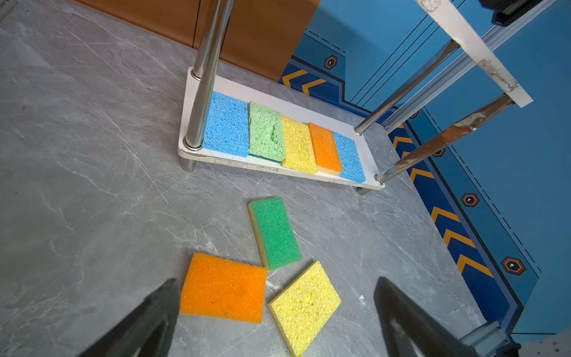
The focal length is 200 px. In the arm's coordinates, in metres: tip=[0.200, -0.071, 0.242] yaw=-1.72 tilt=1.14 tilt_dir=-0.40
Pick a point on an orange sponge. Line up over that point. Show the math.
Orange sponge: at (224, 285)
Spot straight below the gripper: (195, 314)
Offset right in the picture ≈ 0.034 m
Offset up in the picture ≈ 0.032 m
Picture right, in the arm's axes = (cos(yaw), sin(yaw)) = (cos(-1.72), sin(-1.72)) = (-0.149, -0.989)
Picture up, in the arm's axes = (-sin(yaw), cos(yaw)) = (0.989, -0.149)
Move = offset right × picture right + offset up × picture up = 0.034 × (-0.149, -0.989) + 0.032 × (0.989, -0.149) = (0.027, -0.038) m
New position = tip + move = (0.200, -0.071) + (0.027, -0.038) = (0.227, -0.109) m
Distance to move = √(0.027² + (-0.038)²) = 0.047 m
Lined up before moving (within 0.02 m)? 0.047 ≥ 0.02, so no
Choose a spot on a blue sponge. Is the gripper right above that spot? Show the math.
Blue sponge: at (227, 138)
Spot straight below the gripper: (195, 314)
Offset right in the picture ≈ -0.009 m (as if seen from straight overhead; perspective puts the point's pixel right of the landing spot)
Offset up in the picture ≈ 0.227 m
Picture right, in the arm's axes = (cos(yaw), sin(yaw)) = (cos(-1.72), sin(-1.72)) = (-0.149, -0.989)
Picture up, in the arm's axes = (-sin(yaw), cos(yaw)) = (0.989, -0.149)
Move = offset right × picture right + offset up × picture up = -0.009 × (-0.149, -0.989) + 0.227 × (0.989, -0.149) = (0.226, -0.025) m
New position = tip + move = (0.200, -0.071) + (0.226, -0.025) = (0.426, -0.096) m
Distance to move = √(0.226² + (-0.025)²) = 0.227 m
Lined up (within 0.02 m)? 0.227 ≥ 0.02, so no
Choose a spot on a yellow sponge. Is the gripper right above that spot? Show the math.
Yellow sponge: at (306, 304)
Spot straight below the gripper: (195, 314)
Offset right in the picture ≈ 0.174 m
Offset up in the picture ≈ 0.015 m
Picture right, in the arm's axes = (cos(yaw), sin(yaw)) = (cos(-1.72), sin(-1.72)) = (-0.149, -0.989)
Picture up, in the arm's axes = (-sin(yaw), cos(yaw)) = (0.989, -0.149)
Move = offset right × picture right + offset up × picture up = 0.174 × (-0.149, -0.989) + 0.015 × (0.989, -0.149) = (-0.011, -0.174) m
New position = tip + move = (0.200, -0.071) + (-0.011, -0.174) = (0.189, -0.245) m
Distance to move = √((-0.011)² + (-0.174)²) = 0.174 m
Lined up (within 0.02 m)? 0.174 ≥ 0.02, so no
